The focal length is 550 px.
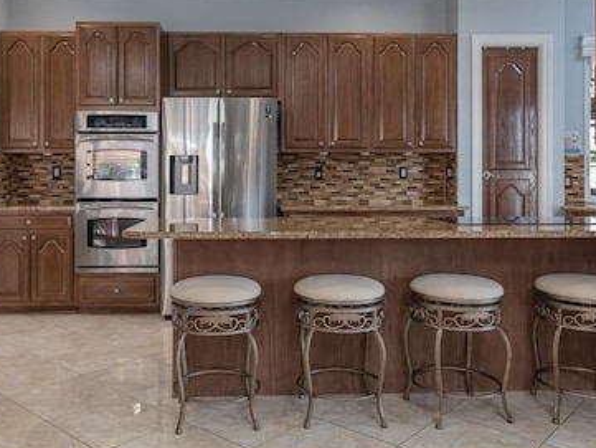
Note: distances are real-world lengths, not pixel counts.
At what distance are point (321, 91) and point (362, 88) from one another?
0.37 metres

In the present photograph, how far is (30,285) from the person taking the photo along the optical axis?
4.39 m

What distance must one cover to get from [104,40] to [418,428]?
11.9ft

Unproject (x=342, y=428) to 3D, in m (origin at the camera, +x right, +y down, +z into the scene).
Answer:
(0.18, 0.92, 2.67)

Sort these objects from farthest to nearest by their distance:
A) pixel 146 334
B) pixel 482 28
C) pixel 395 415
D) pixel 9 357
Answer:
pixel 482 28 → pixel 146 334 → pixel 9 357 → pixel 395 415

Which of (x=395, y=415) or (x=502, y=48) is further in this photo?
(x=502, y=48)

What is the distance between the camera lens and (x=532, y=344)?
3180 millimetres

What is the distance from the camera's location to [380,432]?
2657mm

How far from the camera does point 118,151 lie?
14.4 ft

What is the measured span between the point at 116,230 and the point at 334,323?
8.27 feet

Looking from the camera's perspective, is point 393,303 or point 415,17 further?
point 415,17

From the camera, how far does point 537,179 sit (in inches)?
206

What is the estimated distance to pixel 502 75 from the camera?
5.15m

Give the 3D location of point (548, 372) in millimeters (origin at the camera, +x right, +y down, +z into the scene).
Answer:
(1295, 769, 3245)

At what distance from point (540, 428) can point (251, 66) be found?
3.39 metres

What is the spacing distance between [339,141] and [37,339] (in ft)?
9.73

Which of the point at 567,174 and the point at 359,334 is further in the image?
the point at 567,174

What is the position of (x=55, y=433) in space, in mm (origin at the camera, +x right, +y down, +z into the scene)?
(-1103, 946, 2440)

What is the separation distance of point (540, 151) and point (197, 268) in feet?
11.9

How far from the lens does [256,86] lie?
15.7ft

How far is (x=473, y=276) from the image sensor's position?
2.90 m

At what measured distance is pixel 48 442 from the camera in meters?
2.36

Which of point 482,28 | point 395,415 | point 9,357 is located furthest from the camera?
point 482,28
